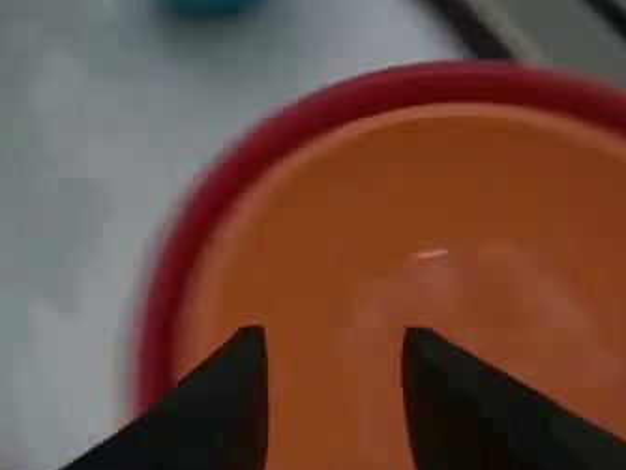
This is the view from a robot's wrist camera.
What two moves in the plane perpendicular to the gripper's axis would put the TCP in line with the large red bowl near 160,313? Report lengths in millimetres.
Left 55mm, then down 53mm.

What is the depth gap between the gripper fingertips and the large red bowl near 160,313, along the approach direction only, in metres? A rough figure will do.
Approximately 0.12m.

